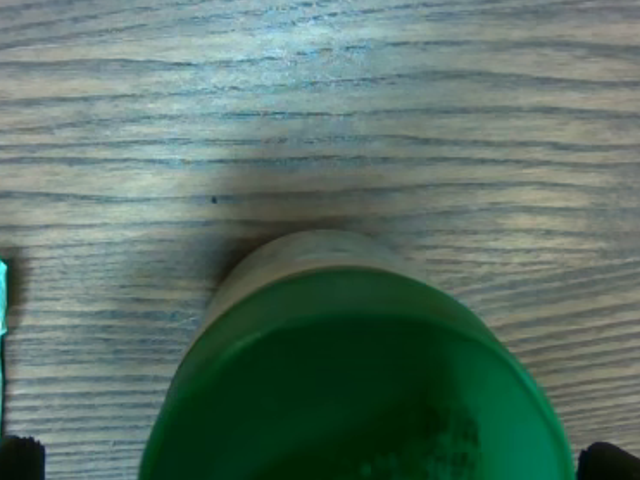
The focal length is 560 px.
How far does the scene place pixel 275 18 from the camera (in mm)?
152

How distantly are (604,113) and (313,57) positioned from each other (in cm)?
8.4

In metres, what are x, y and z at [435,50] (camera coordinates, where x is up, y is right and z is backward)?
(0.052, 0.032, -0.156)

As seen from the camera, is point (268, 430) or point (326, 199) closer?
point (268, 430)

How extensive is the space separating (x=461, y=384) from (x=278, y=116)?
10.2cm

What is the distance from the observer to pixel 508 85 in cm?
15.8

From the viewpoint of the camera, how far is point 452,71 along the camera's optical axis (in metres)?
0.16

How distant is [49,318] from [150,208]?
0.145 feet

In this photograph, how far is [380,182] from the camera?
160 millimetres

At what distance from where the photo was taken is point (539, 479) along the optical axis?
78 mm

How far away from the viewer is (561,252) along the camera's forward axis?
165mm

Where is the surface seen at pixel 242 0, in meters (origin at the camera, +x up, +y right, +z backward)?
(0.064, -0.021, -0.151)

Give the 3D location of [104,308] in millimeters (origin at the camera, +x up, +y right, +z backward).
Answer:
(-20, -62, -159)

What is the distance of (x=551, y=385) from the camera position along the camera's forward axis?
17.1 centimetres

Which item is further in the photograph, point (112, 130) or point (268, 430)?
point (112, 130)

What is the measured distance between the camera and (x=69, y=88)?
0.15m

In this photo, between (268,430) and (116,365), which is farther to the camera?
(116,365)

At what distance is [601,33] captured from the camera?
0.16 metres

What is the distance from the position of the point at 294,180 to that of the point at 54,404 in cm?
9.7

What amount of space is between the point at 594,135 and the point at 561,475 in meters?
0.11

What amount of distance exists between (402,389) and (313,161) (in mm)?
95
